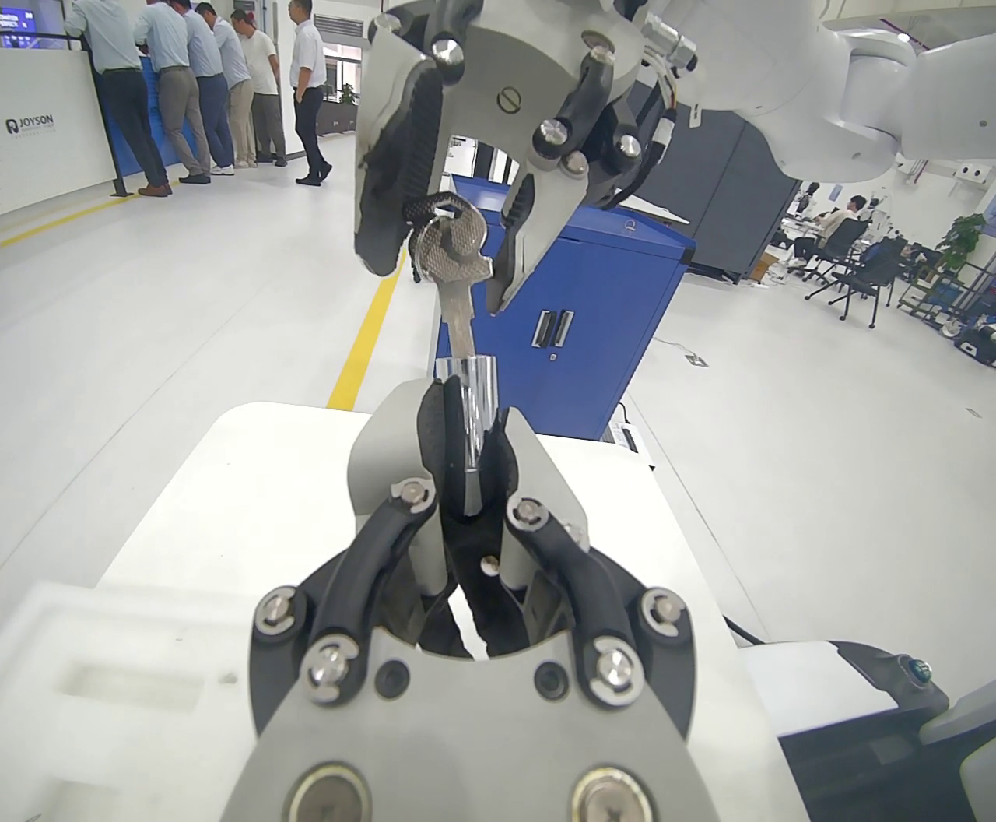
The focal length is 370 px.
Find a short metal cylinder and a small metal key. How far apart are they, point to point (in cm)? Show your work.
Short metal cylinder: at (475, 372), depth ≈ 11.2 cm
Small metal key: at (447, 244), depth ≈ 10.9 cm
Gap in the image plane ≈ 3.9 cm
Depth gap = 11.2 − 10.9 = 0.3 cm
Straight-line distance = √(gap in the image plane² + depth gap²) = √(3.9² + 0.3²) = 3.9 cm
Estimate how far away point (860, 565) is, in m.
1.25
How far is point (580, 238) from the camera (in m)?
0.90
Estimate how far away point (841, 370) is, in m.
2.61
